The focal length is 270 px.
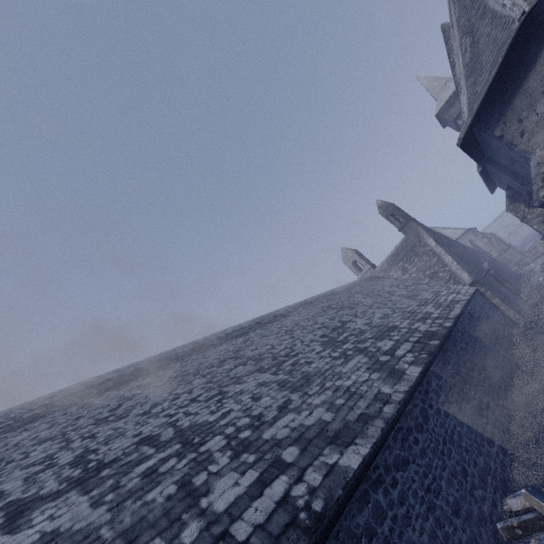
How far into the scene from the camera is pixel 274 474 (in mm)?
4309

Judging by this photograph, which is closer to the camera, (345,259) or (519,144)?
(519,144)

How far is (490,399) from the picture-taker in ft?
25.8

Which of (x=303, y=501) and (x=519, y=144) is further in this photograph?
(x=519, y=144)

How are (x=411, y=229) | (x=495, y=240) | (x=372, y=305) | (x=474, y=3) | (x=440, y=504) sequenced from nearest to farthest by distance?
(x=440, y=504)
(x=474, y=3)
(x=372, y=305)
(x=411, y=229)
(x=495, y=240)

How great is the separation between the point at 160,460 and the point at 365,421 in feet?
12.9

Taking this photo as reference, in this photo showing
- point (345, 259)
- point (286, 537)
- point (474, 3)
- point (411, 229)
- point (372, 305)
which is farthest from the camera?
point (345, 259)

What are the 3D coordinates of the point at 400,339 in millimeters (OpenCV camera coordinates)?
(4379, 2298, 9250)

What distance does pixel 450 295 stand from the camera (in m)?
14.6

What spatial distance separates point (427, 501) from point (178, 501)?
4.06 meters

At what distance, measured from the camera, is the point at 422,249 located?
70.2ft

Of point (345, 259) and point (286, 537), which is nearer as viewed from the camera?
point (286, 537)

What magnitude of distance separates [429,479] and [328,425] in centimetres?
193

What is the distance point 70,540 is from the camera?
366cm

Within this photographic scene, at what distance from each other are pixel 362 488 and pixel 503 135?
441 inches

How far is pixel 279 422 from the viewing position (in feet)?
18.5

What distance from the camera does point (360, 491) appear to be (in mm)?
4180

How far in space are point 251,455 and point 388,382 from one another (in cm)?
374

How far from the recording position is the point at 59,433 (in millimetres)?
6523

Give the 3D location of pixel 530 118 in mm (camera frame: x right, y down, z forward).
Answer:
(7724, -4579, 8117)

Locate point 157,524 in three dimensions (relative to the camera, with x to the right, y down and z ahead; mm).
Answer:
(-1561, 3454, 3715)

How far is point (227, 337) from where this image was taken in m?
12.9

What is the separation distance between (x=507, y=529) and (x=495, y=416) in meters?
3.50
